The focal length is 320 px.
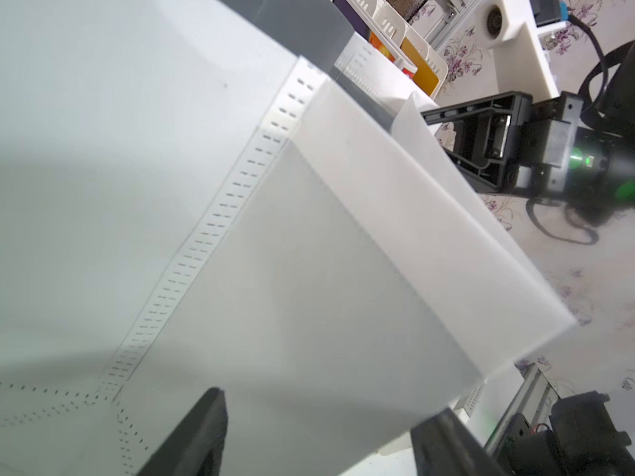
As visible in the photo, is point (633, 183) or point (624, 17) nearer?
point (633, 183)

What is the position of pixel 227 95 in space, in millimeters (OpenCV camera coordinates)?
(-25, -38, 88)

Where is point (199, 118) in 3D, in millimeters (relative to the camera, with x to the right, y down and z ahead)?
(-34, -32, 90)

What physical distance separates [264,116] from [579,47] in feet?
2.950

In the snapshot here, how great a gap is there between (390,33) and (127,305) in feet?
1.951

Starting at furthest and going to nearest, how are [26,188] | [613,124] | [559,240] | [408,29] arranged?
[559,240] → [408,29] → [613,124] → [26,188]

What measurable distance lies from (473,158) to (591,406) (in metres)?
0.373

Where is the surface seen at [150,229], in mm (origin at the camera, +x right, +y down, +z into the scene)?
(-58, -3, 112)

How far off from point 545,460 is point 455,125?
17.23 inches

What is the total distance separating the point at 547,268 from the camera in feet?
2.354

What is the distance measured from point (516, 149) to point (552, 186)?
33 millimetres

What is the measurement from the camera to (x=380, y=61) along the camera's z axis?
0.636 feet

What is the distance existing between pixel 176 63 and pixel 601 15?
3.070ft

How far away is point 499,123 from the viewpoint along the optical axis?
0.221 meters

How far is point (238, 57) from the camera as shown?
0.084m

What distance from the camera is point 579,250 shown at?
0.679 meters

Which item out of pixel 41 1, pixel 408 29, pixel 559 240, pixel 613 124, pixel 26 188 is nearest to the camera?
pixel 41 1

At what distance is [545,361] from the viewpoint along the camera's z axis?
0.737 meters

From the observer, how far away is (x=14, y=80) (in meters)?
0.072

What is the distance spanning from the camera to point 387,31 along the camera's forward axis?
55.3 cm

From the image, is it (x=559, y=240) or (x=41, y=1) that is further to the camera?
(x=559, y=240)

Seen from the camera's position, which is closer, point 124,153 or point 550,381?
point 124,153

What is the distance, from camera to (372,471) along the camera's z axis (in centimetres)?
33.6
